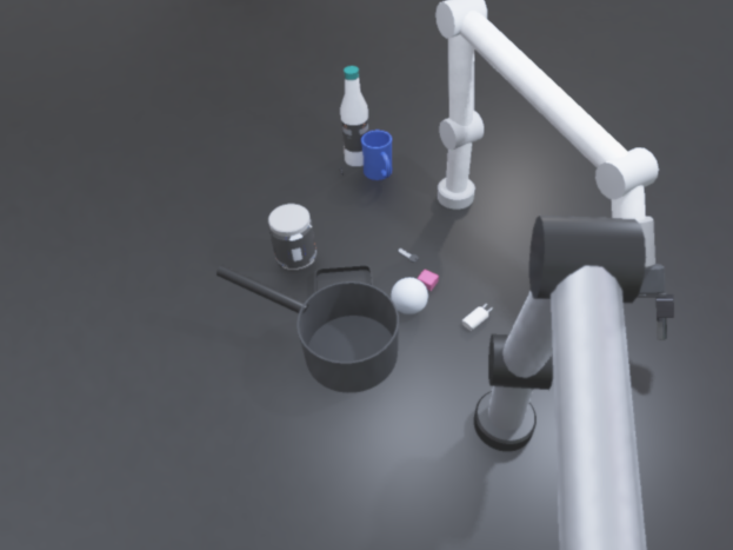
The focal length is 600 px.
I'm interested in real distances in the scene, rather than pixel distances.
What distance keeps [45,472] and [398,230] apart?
775mm

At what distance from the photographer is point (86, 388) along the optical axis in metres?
1.044

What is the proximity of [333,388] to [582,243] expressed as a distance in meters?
0.617

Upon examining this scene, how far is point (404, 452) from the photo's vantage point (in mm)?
938

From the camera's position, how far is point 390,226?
50.25 inches

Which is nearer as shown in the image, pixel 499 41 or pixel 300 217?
pixel 499 41

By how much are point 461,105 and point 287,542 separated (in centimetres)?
81.0

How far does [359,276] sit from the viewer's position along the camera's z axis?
1.183m

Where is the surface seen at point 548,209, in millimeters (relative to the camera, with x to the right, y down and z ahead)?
(393, -142, 1290)

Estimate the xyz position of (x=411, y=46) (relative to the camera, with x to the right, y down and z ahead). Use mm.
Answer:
(133, -678, 1781)

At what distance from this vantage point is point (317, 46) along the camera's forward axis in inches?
71.15

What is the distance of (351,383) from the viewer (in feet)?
3.243

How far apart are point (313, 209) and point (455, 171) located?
0.321 m

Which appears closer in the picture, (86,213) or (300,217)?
(300,217)

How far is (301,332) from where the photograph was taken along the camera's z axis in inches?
40.17

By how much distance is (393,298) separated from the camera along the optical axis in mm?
1090

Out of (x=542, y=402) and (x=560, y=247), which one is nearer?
(x=560, y=247)
